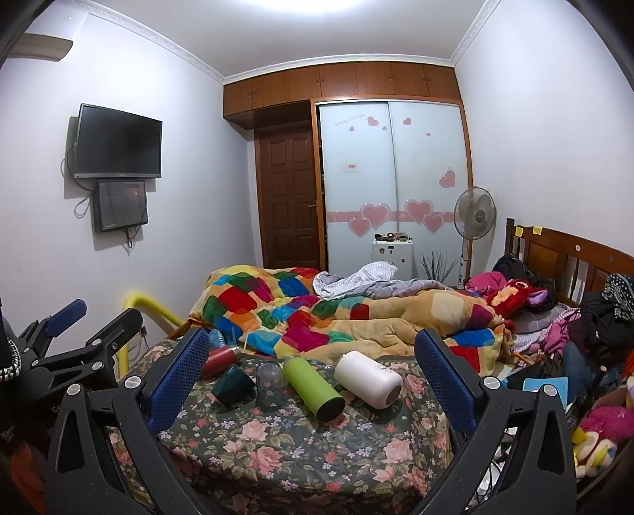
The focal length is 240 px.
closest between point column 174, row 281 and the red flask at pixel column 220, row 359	red flask at pixel column 220, row 359
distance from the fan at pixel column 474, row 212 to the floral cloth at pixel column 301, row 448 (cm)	187.5
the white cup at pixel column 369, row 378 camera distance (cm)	42.1
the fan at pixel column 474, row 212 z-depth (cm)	153.0
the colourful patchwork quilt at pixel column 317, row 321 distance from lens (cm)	97.9
